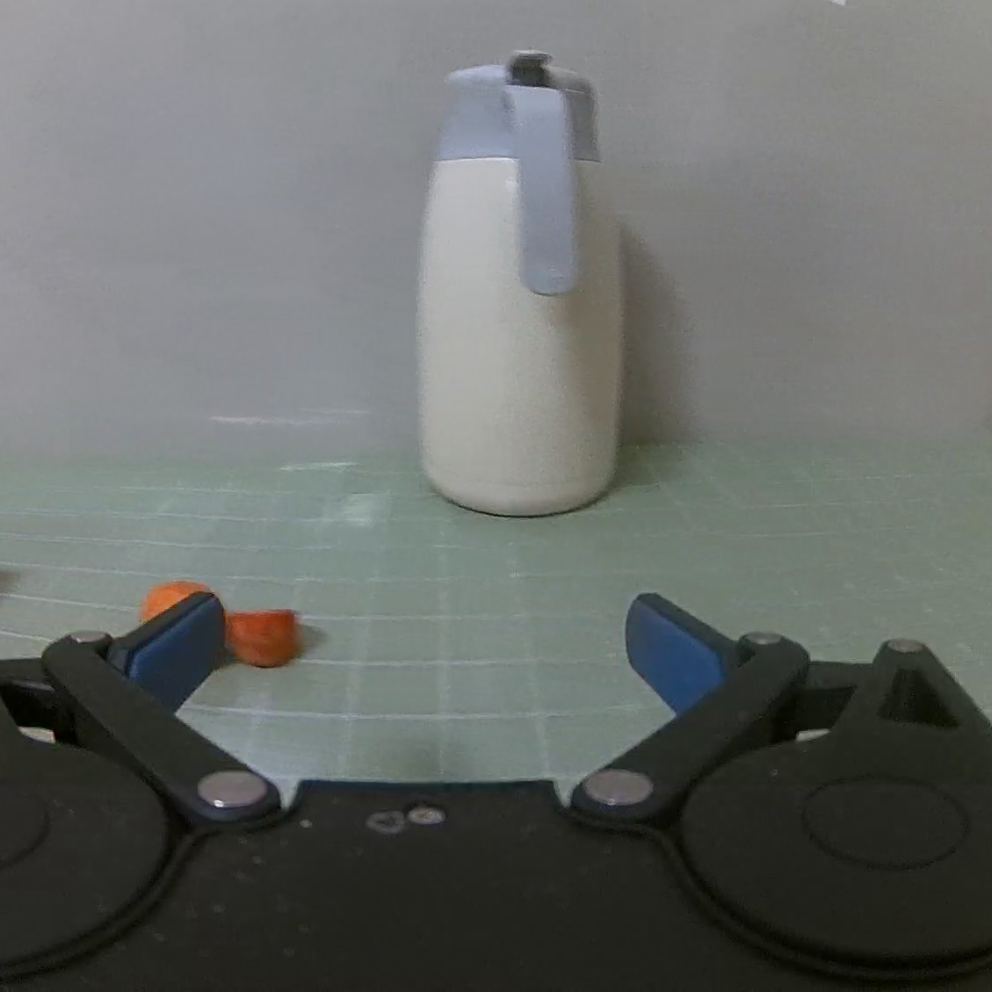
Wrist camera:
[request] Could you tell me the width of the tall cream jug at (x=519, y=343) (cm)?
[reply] 12.0
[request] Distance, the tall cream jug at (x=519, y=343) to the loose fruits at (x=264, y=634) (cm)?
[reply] 19.9
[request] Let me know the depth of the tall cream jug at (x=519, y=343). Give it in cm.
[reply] 34.9
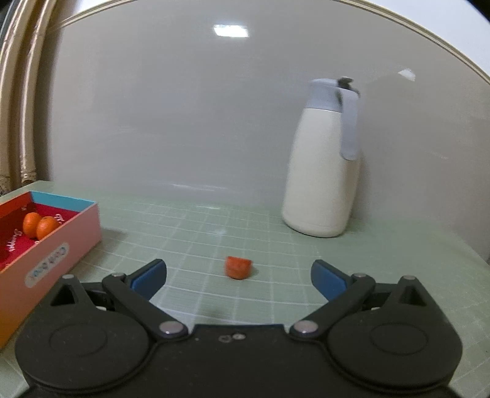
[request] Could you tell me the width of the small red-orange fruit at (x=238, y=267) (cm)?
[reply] 3.1
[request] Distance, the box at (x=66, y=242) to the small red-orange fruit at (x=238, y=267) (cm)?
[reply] 20.0
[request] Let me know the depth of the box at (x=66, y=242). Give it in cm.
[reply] 20.1
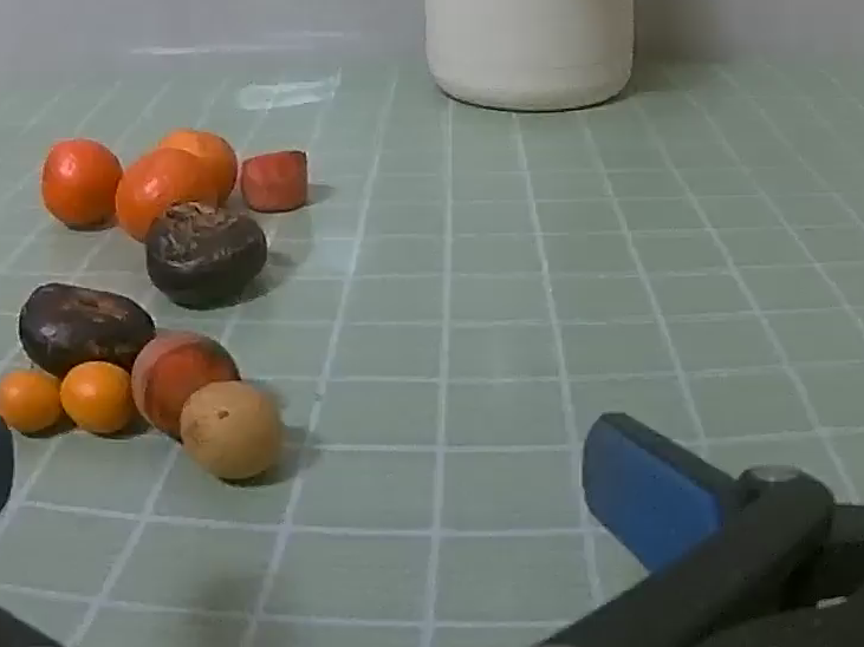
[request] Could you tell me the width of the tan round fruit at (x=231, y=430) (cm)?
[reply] 2.8
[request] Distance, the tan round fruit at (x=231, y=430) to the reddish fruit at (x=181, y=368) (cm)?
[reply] 2.6
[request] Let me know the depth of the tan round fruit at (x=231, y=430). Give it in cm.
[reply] 21.4
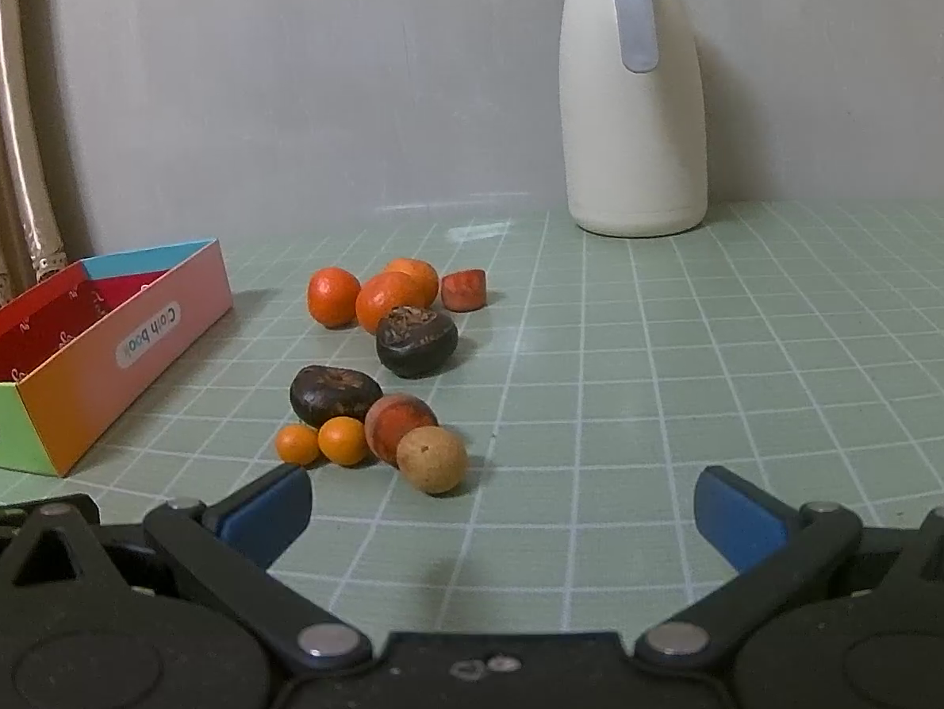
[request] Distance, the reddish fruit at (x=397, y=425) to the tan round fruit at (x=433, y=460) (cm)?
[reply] 2.6
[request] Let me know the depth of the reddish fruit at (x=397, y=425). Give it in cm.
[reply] 22.8
